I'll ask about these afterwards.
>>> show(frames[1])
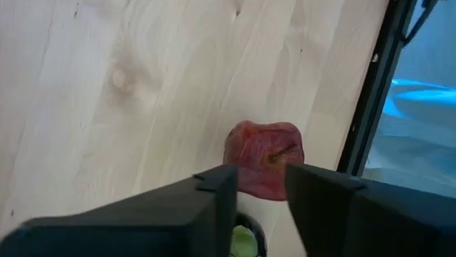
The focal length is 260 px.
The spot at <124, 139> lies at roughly 0.228 m from the camera.
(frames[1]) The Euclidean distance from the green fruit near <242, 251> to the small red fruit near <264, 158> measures 0.080 m.
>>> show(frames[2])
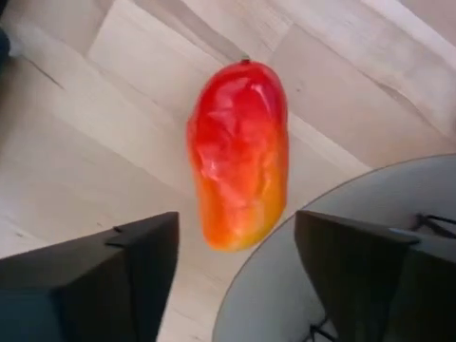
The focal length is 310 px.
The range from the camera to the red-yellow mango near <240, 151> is 0.173 m.
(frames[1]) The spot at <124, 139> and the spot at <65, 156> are 0.050 m apart.
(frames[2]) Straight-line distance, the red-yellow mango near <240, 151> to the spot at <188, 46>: 0.085 m.
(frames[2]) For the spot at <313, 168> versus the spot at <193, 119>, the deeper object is the spot at <313, 168>.
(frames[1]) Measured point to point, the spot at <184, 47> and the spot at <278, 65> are 0.089 m apart.
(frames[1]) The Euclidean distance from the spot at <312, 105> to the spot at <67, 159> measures 0.231 m.
